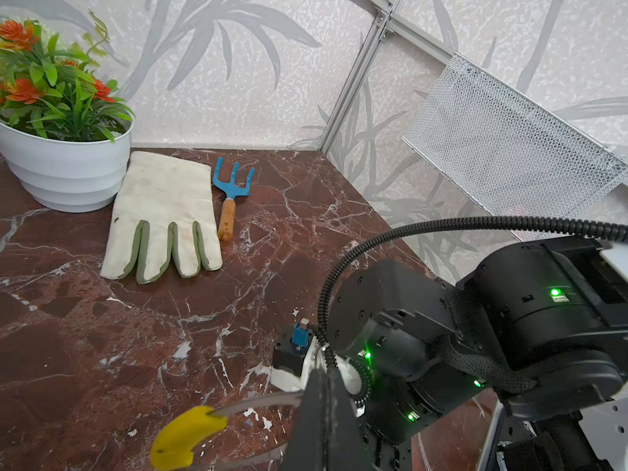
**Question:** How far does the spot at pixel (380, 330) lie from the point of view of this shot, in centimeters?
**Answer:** Approx. 15.5 cm

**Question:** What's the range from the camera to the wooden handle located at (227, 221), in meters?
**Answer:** Approx. 0.449 m

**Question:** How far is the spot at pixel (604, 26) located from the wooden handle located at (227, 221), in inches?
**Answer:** Approx. 28.3 in

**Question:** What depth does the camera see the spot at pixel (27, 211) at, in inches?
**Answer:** Approx. 13.6 in

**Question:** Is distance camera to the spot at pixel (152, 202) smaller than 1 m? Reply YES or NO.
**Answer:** YES

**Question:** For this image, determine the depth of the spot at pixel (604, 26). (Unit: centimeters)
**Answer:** Approx. 43.3 cm

